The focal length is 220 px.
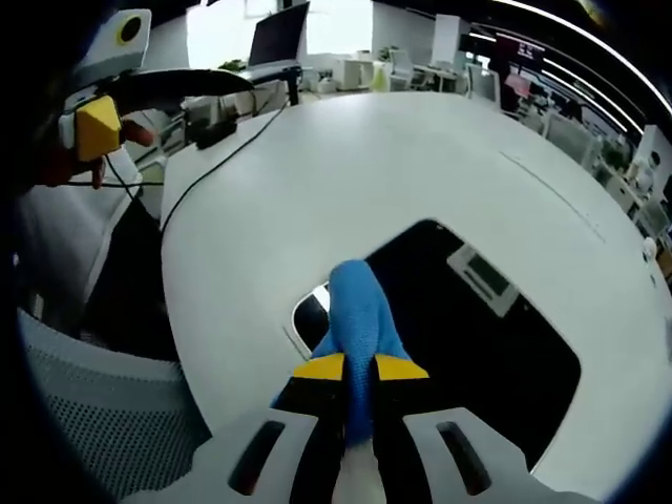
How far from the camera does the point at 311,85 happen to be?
356.2 centimetres

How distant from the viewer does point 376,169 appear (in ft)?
0.85

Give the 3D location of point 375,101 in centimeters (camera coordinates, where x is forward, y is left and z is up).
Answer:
(49.5, -7.2, 42.5)

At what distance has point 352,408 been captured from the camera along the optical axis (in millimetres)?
86

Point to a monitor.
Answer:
(278, 37)

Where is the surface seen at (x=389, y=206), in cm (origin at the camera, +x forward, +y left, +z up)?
(21.7, -4.0, 5.1)

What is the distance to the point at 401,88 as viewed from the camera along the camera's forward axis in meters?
2.61

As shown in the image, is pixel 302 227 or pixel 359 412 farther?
pixel 302 227

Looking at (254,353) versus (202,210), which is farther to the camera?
(202,210)

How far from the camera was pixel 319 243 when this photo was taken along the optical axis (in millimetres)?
188

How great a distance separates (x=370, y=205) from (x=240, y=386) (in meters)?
0.20

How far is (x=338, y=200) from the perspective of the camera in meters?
0.22

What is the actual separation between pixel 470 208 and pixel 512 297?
11.5 centimetres

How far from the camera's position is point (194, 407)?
4.28 inches

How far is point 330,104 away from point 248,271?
1.650 feet

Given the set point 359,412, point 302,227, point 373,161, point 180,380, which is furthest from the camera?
point 373,161

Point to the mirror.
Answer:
(483, 347)

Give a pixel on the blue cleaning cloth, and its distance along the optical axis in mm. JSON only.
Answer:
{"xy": [357, 310], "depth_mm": 118}

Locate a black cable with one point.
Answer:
(212,170)

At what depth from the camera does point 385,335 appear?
11.8 cm

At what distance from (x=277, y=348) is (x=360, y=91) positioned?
4571mm

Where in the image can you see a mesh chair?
(95, 410)
